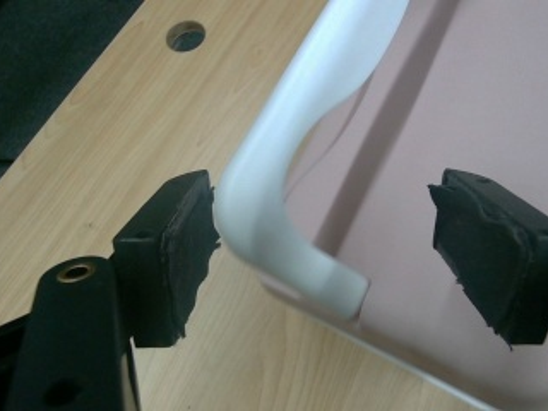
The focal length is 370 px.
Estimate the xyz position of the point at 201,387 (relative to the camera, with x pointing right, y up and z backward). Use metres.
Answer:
(-0.062, -0.156, -0.322)

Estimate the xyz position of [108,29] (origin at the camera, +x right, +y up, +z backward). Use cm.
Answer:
(-61.5, 65.7, -142.9)

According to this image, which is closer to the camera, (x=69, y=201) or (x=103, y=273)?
(x=103, y=273)

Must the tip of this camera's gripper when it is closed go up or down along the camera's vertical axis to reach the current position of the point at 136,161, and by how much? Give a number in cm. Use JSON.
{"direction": "up", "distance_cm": 4.3}

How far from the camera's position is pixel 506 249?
76 millimetres

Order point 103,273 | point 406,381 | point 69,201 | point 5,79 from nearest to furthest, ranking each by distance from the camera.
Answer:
point 103,273 < point 406,381 < point 69,201 < point 5,79

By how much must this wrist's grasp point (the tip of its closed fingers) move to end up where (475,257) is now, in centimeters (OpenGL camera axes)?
(3.7, -1.7, 1.9)

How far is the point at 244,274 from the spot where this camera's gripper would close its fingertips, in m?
0.257

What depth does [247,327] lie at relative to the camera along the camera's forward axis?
334mm

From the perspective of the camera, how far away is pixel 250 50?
1.459ft

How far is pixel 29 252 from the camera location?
39.3 cm

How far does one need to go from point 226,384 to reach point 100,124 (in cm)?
31.5

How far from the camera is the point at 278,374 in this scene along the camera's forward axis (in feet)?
1.037

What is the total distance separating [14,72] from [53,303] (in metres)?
1.693

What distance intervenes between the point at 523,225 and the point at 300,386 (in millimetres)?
281

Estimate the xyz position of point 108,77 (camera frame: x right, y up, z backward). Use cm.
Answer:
(-19.8, 15.4, -46.0)

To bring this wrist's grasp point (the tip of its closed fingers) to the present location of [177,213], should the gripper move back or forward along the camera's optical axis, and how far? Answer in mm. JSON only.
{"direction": "back", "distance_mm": 21}

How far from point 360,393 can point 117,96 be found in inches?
16.06

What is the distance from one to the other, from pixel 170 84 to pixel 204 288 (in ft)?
0.801

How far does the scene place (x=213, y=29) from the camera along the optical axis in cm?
46.4

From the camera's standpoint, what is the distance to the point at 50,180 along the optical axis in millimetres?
420

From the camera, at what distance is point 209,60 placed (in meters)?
0.448

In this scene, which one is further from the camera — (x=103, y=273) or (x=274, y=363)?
(x=274, y=363)

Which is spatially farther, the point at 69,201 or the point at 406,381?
the point at 69,201

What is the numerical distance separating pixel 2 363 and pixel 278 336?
0.279 m

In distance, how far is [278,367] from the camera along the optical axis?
0.318 metres

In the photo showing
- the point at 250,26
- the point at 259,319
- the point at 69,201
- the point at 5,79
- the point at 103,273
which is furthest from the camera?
the point at 5,79
